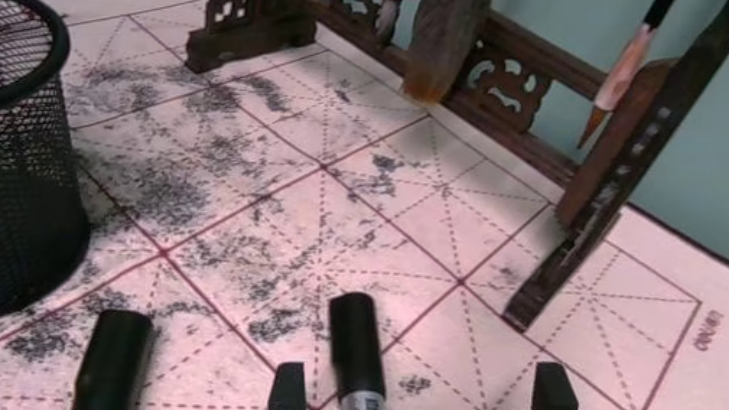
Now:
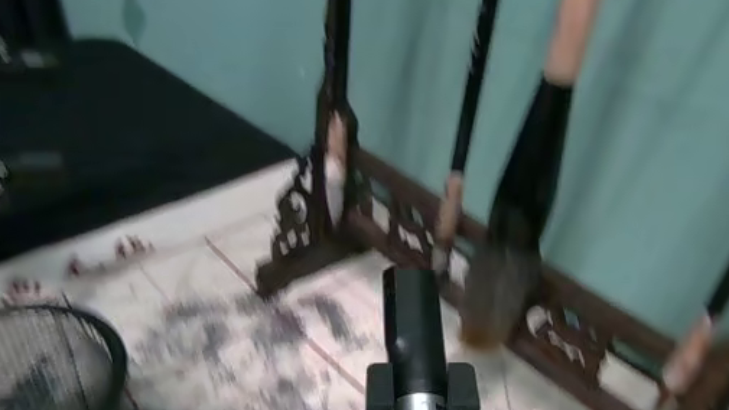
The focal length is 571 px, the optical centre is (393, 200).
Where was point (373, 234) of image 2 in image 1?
[314, 0]
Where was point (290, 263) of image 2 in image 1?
[225, 36]
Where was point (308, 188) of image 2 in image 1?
out of view
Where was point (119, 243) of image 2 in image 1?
hidden
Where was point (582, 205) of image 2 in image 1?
[521, 0]
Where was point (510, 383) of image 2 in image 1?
[441, 159]
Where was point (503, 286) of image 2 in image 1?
[454, 17]
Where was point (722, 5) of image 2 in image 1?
out of view
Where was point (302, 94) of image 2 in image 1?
out of view
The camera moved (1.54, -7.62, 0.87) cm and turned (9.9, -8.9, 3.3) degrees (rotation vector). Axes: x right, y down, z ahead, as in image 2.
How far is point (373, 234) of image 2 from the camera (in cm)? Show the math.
Match in image 1: (314, 0)
Lens distortion: small
Without the rotation = (314, 0) rotated by (-9.9, 8.9, -3.3) degrees = (397, 109)
Parallax in y = 109 - 234 = -125 px
Pixels from centre = 109 - 200 = -91 px
Depth = (focal length * move down - pixels from centre * move ahead) / parallax = (571 * (-7.62) - (-91) * 0.87) / (-125) = (-4351.02 - (-79.17)) / (-125) = -4271.85 / (-125) = 34.2 cm
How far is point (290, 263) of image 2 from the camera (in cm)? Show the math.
Match in image 1: (225, 36)
Lens distortion: small
Without the rotation = (225, 36) rotated by (-9.9, 8.9, -3.3) degrees = (316, 149)
Parallax in y = 149 - 263 = -114 px
Pixels from centre = 149 - 200 = -51 px
Depth = (focal length * move down - pixels from centre * move ahead) / parallax = (571 * (-7.62) - (-51) * 0.87) / (-114) = (-4351.02 - (-44.37)) / (-114) = -4306.65 / (-114) = 37.8 cm
